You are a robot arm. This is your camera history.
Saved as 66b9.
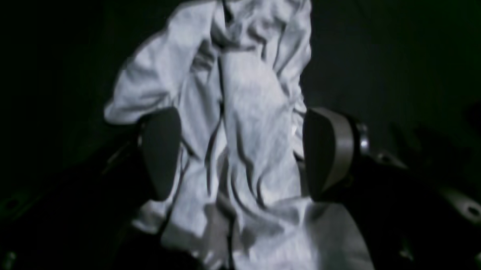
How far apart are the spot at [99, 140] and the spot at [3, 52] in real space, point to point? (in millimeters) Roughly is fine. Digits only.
175

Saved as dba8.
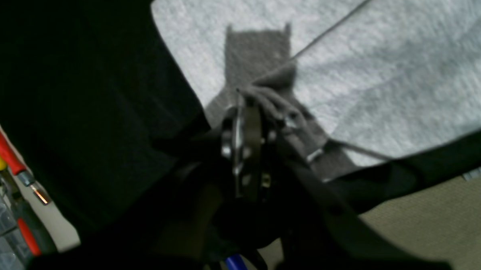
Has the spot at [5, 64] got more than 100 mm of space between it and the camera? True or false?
true

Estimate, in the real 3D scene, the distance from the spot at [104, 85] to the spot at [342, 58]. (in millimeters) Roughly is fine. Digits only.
207

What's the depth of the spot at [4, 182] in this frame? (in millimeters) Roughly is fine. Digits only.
328

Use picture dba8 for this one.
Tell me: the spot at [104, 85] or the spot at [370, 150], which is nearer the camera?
spot at [370, 150]

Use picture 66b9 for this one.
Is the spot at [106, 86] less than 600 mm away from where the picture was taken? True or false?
true

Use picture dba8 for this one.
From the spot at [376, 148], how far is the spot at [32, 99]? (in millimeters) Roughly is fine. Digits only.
354

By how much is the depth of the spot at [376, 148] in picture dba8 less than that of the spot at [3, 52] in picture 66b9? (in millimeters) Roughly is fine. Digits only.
139

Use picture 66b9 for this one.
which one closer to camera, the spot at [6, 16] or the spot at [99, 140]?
spot at [99, 140]

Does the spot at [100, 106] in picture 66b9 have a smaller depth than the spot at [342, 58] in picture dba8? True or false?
false

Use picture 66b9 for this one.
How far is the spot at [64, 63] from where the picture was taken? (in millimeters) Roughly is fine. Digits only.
284

